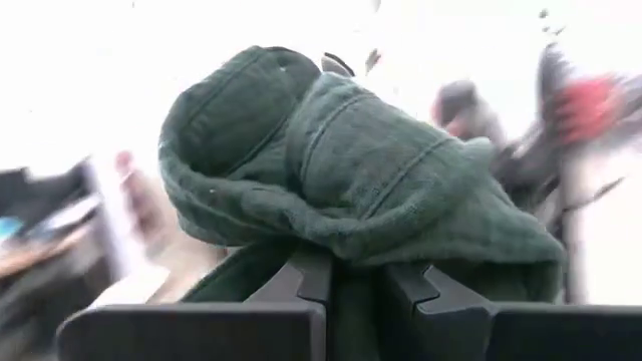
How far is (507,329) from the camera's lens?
1.41 inches

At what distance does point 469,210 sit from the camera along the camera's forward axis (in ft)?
0.282

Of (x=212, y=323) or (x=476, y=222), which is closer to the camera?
(x=212, y=323)

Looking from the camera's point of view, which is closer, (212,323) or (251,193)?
(212,323)

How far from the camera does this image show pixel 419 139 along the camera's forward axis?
9.5cm

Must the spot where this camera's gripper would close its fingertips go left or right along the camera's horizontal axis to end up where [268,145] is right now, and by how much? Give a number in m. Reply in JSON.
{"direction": "left", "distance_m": 0.030}

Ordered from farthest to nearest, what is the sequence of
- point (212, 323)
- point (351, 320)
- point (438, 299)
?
point (351, 320) > point (438, 299) > point (212, 323)

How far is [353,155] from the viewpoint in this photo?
0.097 m

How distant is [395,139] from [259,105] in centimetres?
5.1

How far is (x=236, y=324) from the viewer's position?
3.5 cm

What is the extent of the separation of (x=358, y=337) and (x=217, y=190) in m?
0.060

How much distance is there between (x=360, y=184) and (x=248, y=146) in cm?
4.6

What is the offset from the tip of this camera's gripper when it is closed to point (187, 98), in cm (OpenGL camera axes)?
(-5.8, 4.9, -0.3)

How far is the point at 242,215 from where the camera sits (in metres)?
0.103

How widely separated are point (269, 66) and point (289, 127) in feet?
0.085

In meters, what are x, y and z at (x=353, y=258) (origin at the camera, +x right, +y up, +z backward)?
(0.008, -0.019, -0.083)

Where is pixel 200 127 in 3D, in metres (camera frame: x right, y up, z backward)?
(-0.043, 0.019, -0.112)

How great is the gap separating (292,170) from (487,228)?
0.197 feet

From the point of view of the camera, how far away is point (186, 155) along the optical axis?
111 mm

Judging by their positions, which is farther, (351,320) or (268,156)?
(268,156)

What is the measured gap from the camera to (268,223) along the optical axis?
100 millimetres

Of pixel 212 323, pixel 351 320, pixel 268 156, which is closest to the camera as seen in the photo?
pixel 212 323

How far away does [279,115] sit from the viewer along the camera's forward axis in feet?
0.389

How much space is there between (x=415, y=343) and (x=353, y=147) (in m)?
0.056

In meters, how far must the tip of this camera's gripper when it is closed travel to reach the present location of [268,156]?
0.041

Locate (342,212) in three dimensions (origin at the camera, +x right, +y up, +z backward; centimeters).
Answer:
(0.5, -0.8, -9.3)
